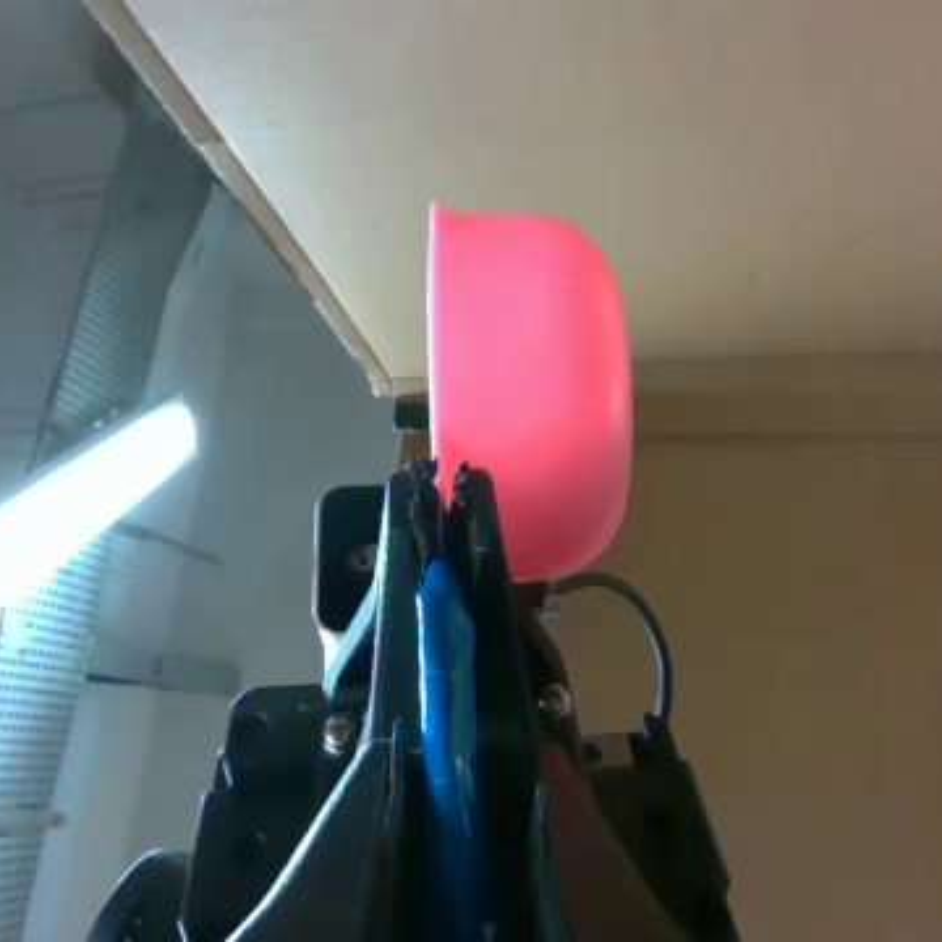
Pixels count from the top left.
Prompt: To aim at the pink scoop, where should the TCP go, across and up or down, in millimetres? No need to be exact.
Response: Right 10 mm, up 32 mm

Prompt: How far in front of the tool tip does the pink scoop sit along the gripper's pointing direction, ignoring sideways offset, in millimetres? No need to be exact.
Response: 51 mm

